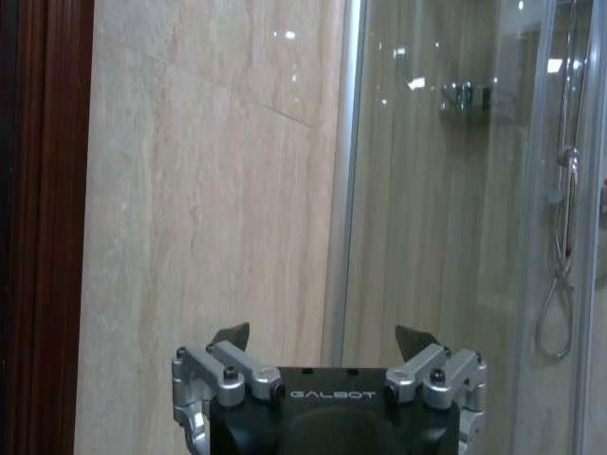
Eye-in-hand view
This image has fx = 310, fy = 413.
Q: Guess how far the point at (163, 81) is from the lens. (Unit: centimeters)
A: 43.9
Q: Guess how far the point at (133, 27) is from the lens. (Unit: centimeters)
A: 40.8
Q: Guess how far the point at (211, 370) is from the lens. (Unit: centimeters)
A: 12.6
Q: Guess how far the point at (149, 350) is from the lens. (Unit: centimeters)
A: 44.3
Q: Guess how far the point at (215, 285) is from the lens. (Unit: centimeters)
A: 51.3
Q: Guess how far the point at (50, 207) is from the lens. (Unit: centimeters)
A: 34.4
